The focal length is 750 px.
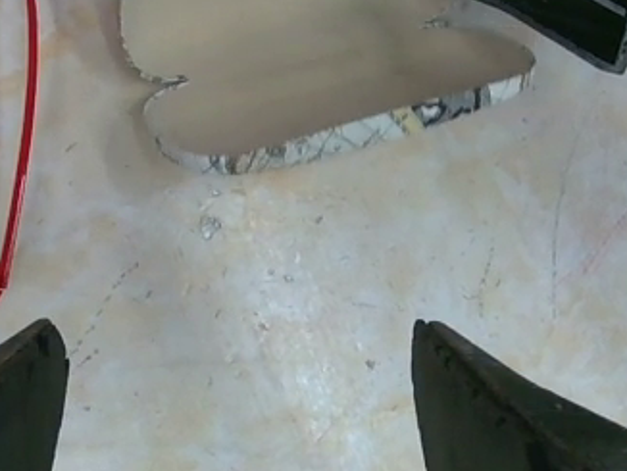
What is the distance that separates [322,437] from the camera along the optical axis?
1.012 feet

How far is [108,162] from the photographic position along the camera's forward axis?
0.927 ft

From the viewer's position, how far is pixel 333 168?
322mm

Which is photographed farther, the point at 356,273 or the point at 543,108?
the point at 543,108

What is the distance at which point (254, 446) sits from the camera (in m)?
0.296

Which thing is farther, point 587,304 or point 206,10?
point 587,304

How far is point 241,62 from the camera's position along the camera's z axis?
30.4 cm

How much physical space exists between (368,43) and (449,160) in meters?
0.064

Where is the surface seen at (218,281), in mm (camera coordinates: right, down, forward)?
(-38, 18, 296)

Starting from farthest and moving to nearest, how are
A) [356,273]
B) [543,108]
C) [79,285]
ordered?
[543,108] → [356,273] → [79,285]

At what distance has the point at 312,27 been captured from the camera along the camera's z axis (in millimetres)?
318

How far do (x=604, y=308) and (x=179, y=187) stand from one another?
215 millimetres

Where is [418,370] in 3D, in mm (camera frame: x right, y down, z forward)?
(20, 26, 148)

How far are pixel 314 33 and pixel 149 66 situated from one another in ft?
0.244

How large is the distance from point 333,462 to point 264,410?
1.48 inches

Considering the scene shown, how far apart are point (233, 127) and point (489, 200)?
13.0cm

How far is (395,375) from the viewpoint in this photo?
1.066 ft

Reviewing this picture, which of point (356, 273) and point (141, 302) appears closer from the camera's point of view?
point (141, 302)

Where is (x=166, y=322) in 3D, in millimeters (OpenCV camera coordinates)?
(-57, 33, 286)

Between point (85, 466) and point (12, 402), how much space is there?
17.3 cm

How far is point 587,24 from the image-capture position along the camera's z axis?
11.19 inches

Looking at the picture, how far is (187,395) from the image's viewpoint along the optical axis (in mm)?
287

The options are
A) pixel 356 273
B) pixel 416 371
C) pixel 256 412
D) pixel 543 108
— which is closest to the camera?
pixel 416 371
